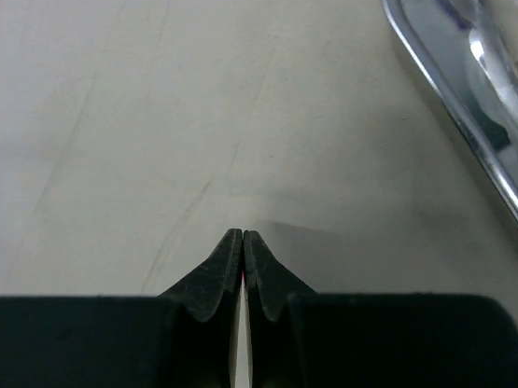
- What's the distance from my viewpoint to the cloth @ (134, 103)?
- Around 17.6 cm.
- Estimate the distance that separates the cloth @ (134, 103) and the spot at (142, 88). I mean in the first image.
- Around 0.8 cm.
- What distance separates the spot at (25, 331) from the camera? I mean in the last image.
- Around 3.1 cm.
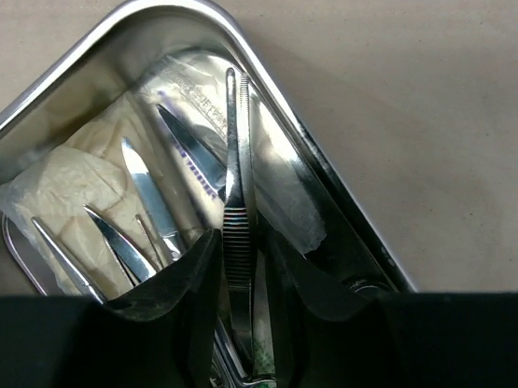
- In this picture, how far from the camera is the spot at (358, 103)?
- Around 14.2 cm.
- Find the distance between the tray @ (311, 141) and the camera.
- Around 10.5 cm.
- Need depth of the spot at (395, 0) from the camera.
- Around 13.6 cm.
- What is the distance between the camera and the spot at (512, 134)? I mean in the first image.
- Around 14.1 cm.
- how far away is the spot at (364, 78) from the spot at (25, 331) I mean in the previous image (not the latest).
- Around 15.0 cm.
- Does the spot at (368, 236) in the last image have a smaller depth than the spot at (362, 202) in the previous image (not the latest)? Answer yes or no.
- Yes.
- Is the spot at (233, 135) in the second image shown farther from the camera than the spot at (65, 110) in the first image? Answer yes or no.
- No.
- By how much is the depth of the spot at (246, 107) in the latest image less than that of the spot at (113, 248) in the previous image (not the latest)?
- 5.9 cm.
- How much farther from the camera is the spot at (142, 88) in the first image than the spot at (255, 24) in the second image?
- 3.4 cm.
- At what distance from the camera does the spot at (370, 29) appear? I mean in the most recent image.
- Around 13.8 cm.
